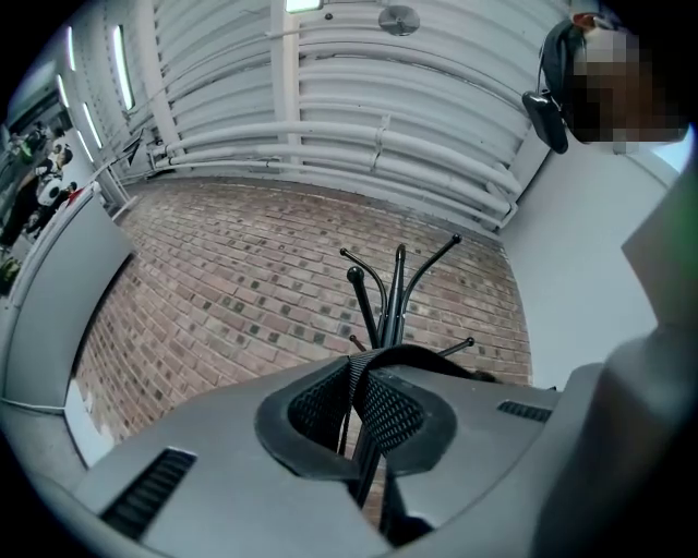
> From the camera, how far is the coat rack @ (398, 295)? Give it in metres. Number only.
0.37
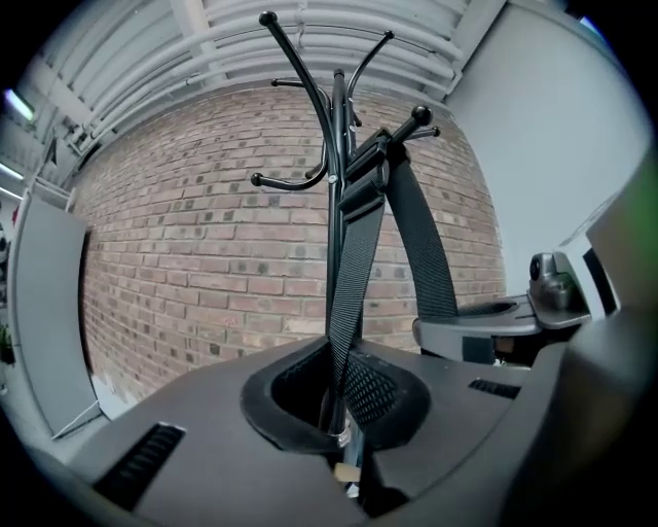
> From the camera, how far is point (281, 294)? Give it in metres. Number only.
0.46
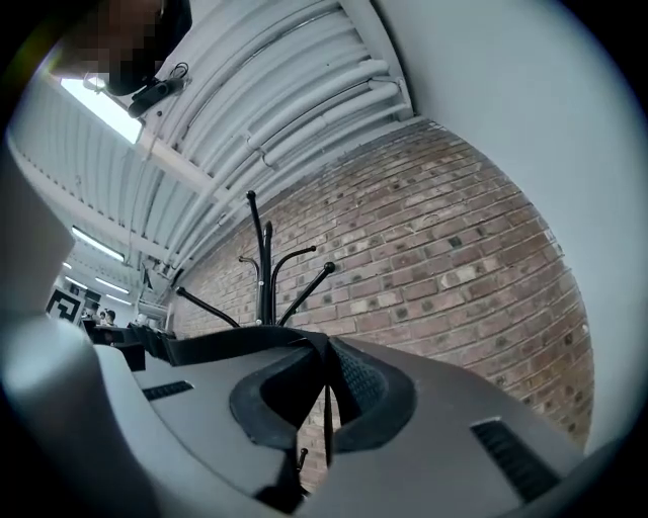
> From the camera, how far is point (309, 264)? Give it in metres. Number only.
0.72
